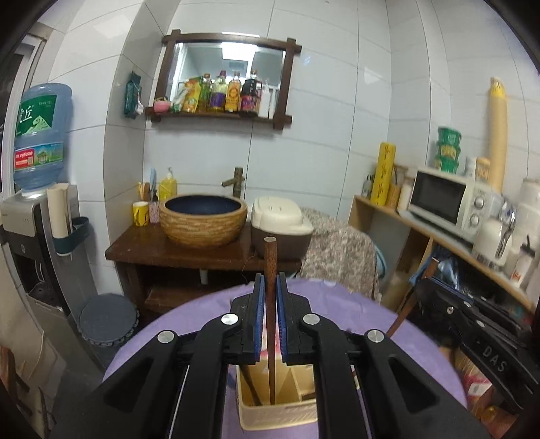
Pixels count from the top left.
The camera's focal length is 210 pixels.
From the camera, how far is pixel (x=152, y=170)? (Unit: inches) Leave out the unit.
37.5

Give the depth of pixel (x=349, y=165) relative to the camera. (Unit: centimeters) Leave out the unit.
118.1

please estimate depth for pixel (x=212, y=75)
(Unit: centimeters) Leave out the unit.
85.2

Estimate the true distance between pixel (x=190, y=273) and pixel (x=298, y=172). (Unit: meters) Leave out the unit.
0.819

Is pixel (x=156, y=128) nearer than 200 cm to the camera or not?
yes

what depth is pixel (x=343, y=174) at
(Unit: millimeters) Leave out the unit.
1196

